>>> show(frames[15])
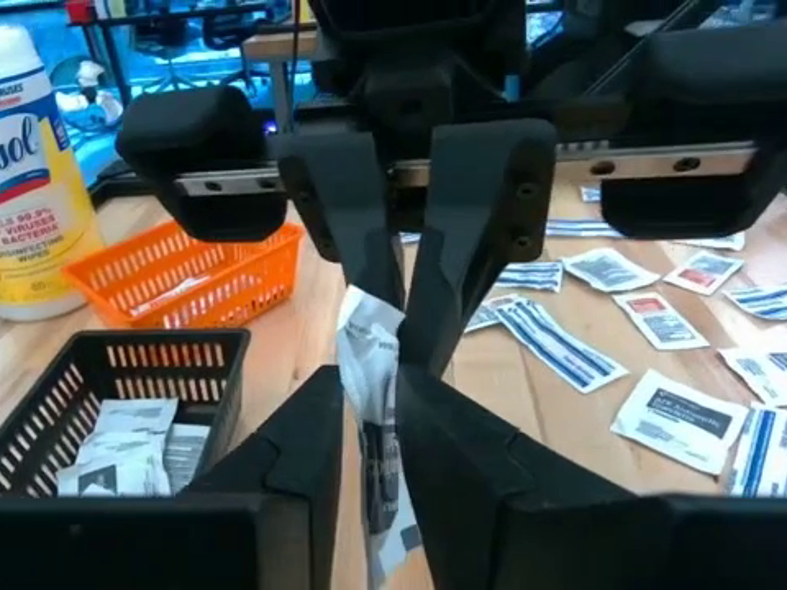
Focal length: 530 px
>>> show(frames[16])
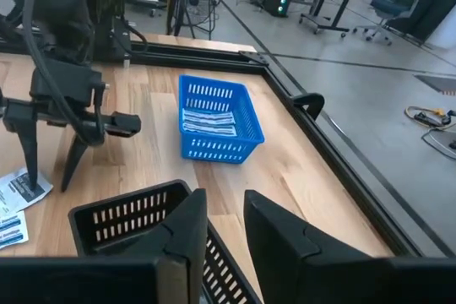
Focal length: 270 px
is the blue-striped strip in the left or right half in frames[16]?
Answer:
left
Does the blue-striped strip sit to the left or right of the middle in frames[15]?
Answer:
right
